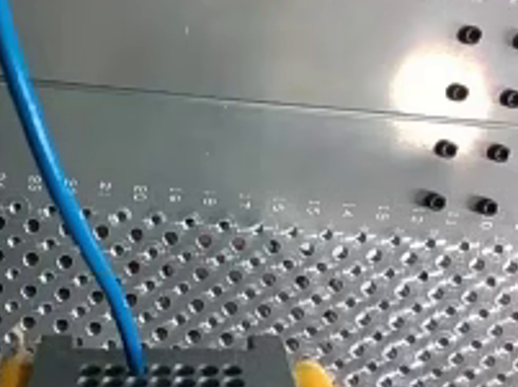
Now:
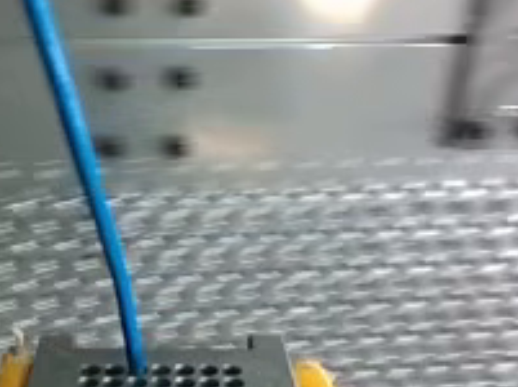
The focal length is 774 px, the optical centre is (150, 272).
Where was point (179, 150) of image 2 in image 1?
[490, 210]
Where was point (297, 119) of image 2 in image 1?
out of view
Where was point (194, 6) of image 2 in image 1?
out of view
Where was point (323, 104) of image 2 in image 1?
out of view
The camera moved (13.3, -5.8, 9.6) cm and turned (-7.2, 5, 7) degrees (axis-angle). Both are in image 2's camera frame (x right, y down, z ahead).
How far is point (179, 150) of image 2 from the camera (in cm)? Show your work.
Match in image 1: (490, 210)
Lens distortion: small
With the camera's turn undone = (490, 210) rotated by (7.2, -5, -7) degrees = (403, 78)
Parallax in x = 403 - 179 = 224 px
Pixels from centre = 403 - 150 = 253 px
Depth = (focal length * move right - pixels from centre * move ahead) / parallax = (774 * 13.3 - 253 * 9.6) / 224 = (10294.2 - 2428.8) / 224 = 7865.4 / 224 = 35.1 cm
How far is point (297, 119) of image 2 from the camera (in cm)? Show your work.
Match in image 1: out of view, so can't triangulate
Estimated depth: about 35.6 cm
